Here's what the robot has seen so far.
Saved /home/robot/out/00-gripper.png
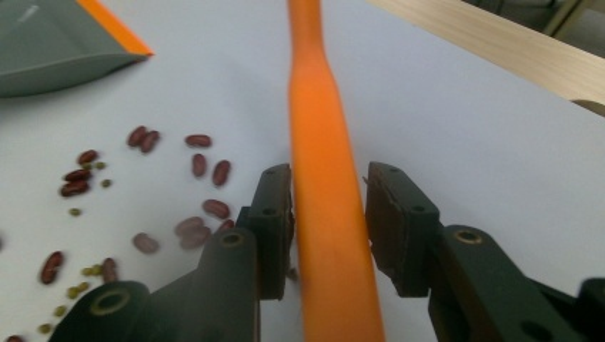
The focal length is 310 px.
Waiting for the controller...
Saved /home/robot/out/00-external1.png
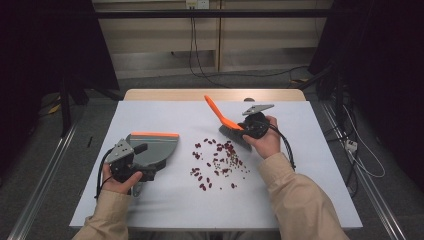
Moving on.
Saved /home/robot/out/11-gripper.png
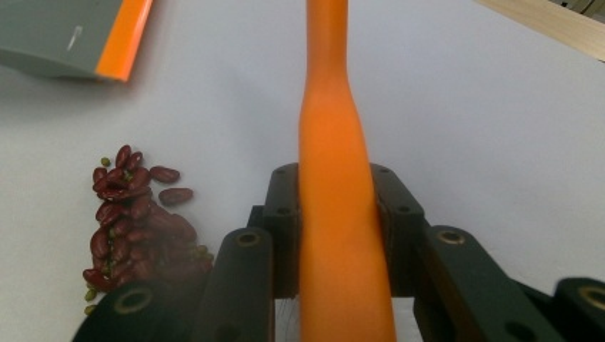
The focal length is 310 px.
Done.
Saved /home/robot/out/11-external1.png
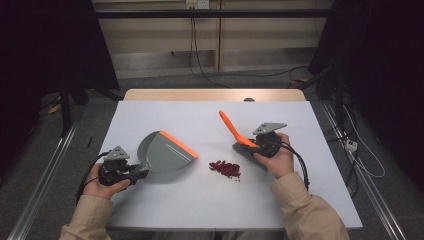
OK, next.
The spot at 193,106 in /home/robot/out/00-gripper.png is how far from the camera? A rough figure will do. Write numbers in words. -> twenty-two centimetres
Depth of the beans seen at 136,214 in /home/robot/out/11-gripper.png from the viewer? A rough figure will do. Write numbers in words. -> fourteen centimetres
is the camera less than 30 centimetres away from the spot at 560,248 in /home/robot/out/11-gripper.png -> yes
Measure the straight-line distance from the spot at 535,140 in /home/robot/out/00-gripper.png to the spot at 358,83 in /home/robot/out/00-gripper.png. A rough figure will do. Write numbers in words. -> twelve centimetres
